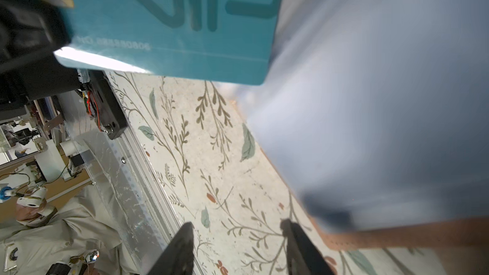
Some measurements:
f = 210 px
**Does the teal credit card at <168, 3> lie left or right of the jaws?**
left

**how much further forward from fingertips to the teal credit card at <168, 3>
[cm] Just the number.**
1.4

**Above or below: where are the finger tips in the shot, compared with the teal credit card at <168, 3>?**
below

